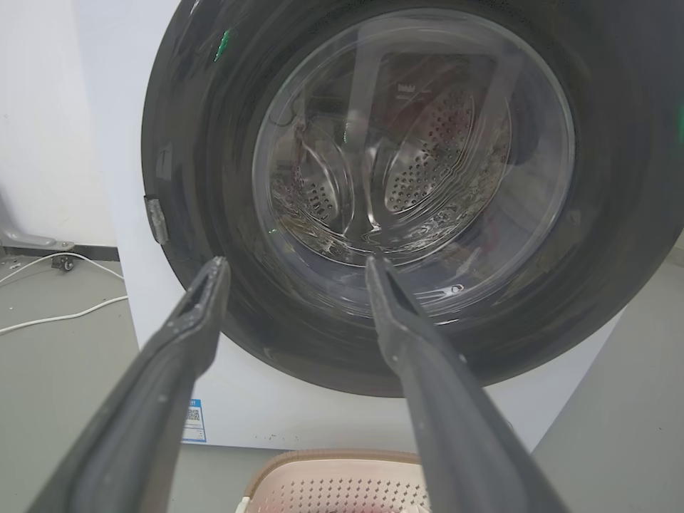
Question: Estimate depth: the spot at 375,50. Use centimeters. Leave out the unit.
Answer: 30.7

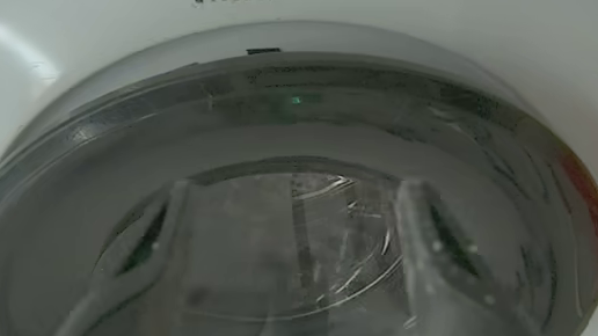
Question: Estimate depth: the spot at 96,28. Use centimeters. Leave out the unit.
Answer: 32.2

